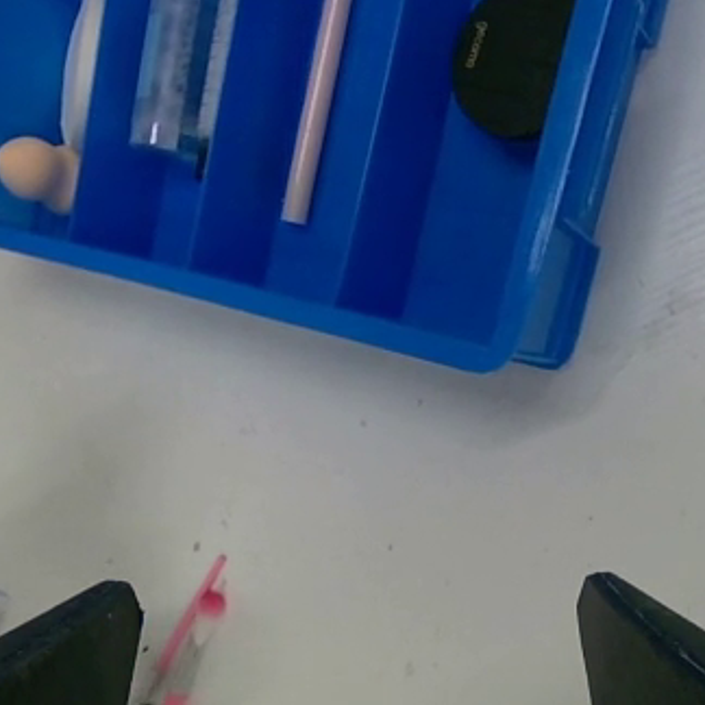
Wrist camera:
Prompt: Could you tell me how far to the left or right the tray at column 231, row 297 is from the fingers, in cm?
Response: Left by 5.7 centimeters

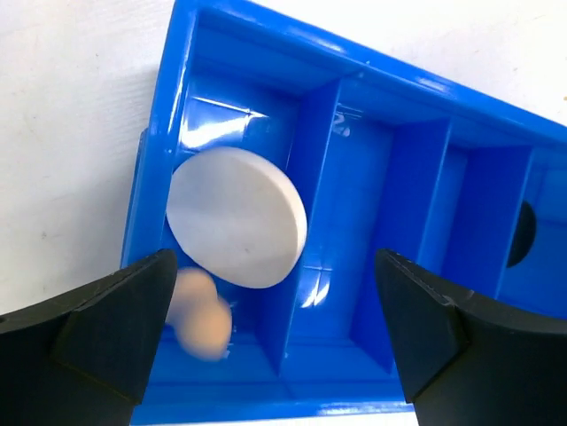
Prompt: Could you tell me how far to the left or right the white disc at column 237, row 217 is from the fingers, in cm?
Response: Left by 2.3 centimeters

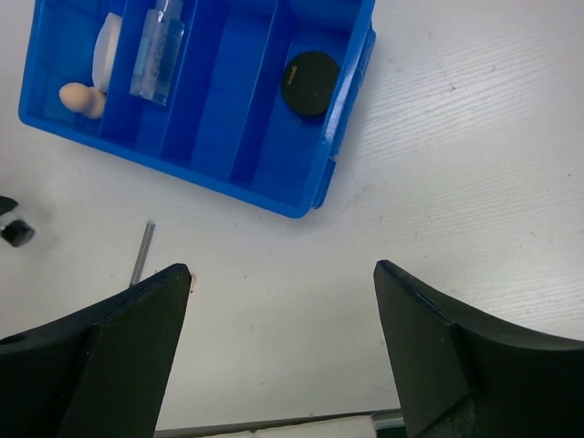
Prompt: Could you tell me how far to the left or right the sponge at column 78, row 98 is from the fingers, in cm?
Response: Left by 24.2 centimeters

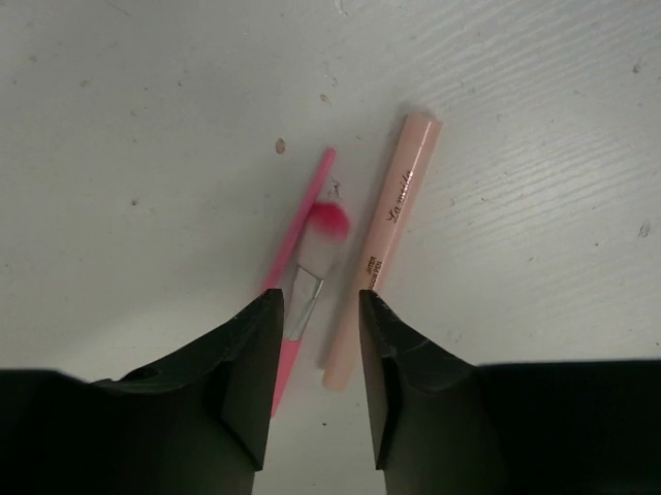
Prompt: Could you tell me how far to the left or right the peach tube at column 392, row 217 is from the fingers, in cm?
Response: Right by 2.9 centimeters

